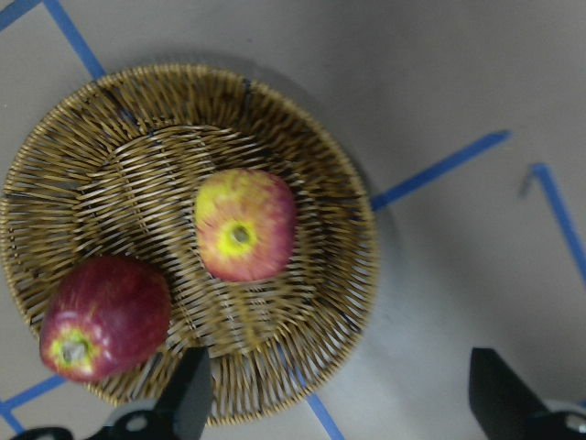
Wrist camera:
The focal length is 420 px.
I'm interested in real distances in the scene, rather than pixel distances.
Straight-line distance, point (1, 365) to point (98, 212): 14.4 cm.
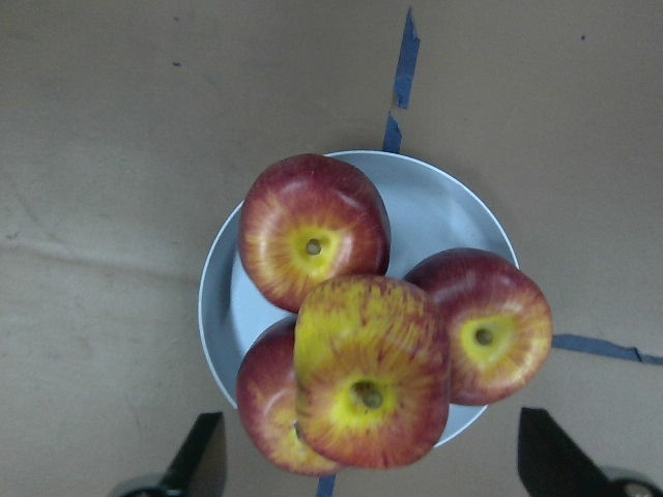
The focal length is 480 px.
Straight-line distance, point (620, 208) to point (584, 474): 21.3 cm.
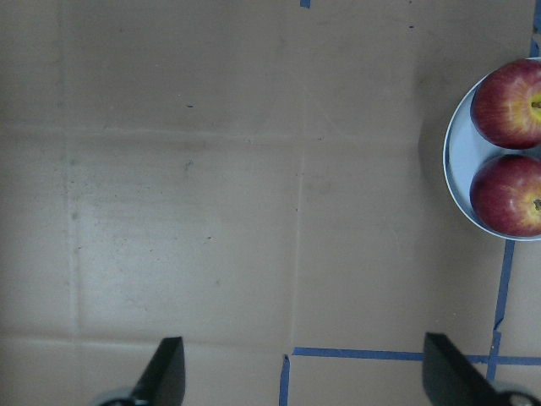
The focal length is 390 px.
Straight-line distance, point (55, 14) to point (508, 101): 44.1 cm.
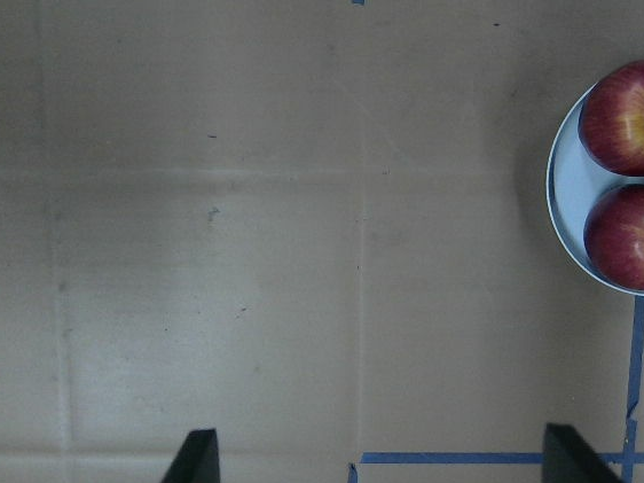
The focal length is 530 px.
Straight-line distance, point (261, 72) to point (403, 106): 11.4 cm.
